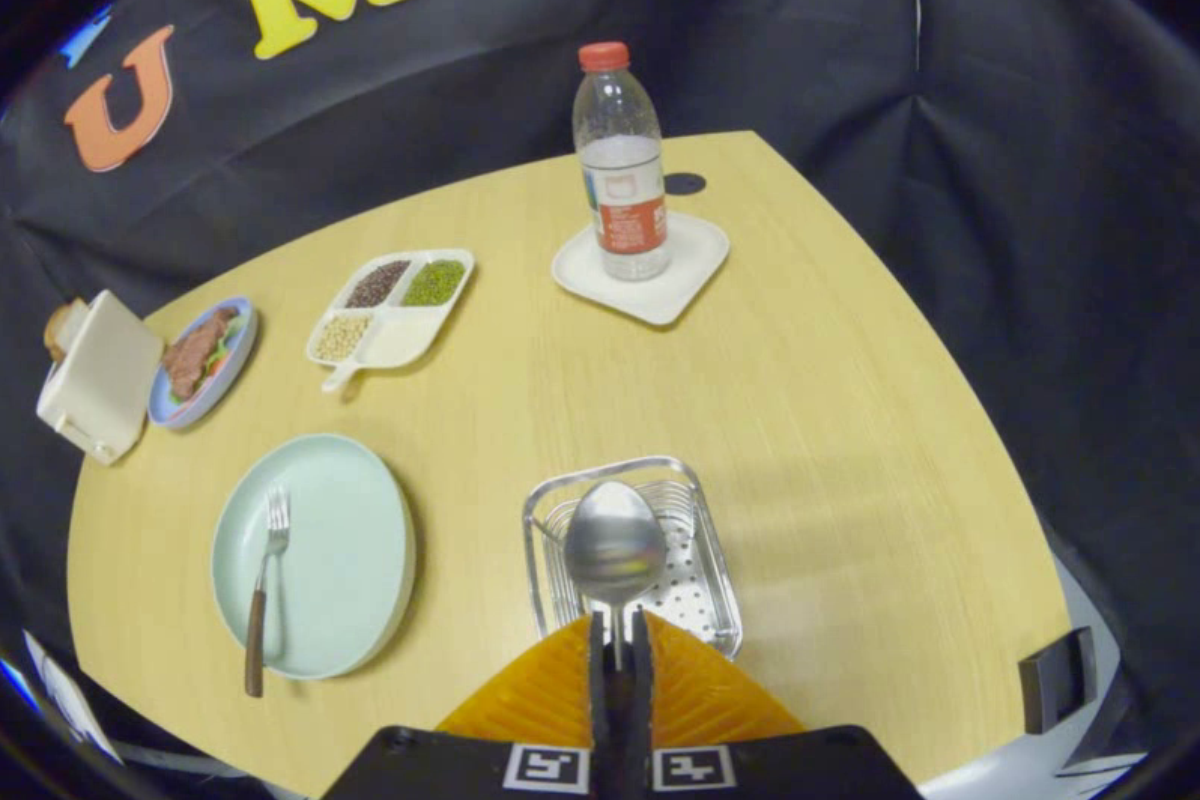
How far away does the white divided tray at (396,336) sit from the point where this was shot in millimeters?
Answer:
390 mm
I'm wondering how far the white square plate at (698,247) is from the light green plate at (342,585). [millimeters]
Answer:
432 mm
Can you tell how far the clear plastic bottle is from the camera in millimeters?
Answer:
279 mm
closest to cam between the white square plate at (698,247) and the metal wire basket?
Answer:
The metal wire basket
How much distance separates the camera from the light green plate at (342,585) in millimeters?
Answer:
264 mm
